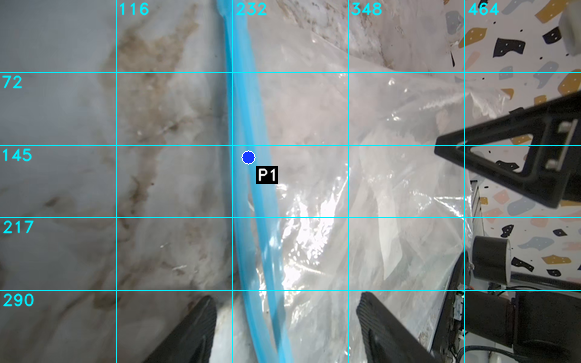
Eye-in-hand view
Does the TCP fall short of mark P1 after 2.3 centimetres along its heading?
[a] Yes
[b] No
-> a
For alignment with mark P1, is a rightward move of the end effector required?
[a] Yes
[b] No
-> b
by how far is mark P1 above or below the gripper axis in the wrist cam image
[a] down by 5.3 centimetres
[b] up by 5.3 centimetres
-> b
